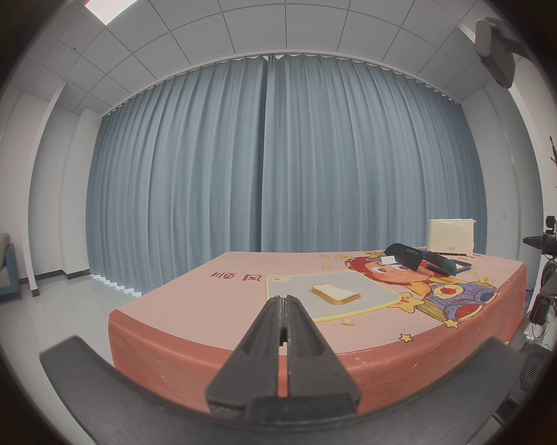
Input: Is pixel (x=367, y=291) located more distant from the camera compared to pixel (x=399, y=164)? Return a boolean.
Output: false
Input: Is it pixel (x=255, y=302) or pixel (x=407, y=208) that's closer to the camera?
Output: pixel (x=255, y=302)
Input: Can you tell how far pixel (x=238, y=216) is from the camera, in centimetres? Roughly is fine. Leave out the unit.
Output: 122
